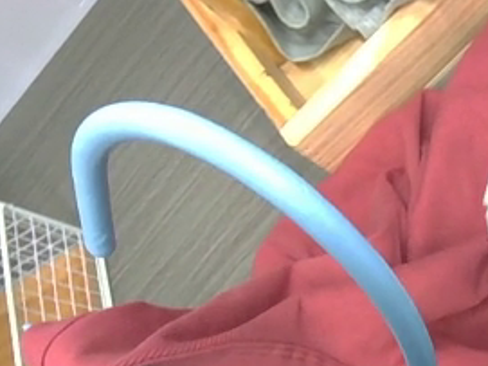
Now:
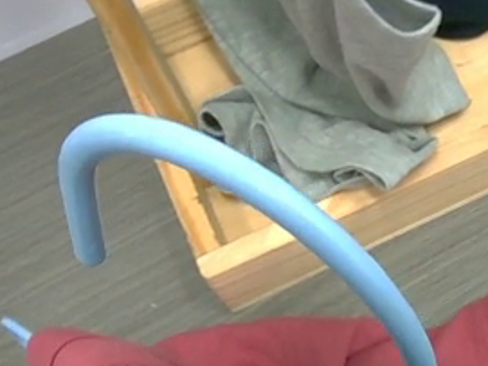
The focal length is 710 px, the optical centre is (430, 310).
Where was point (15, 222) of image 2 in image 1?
[135, 161]
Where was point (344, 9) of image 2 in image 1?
out of view
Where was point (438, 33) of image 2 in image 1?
out of view
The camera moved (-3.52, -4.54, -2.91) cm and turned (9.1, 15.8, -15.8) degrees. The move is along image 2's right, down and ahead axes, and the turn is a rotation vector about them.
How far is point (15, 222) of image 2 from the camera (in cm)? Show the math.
In image 1: (135, 161)
Lens distortion: too large to triangulate
Depth by eye ≈ 49.2 cm
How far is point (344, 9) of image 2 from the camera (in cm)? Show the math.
In image 1: out of view, so can't triangulate
Depth by eye ≈ 30.7 cm
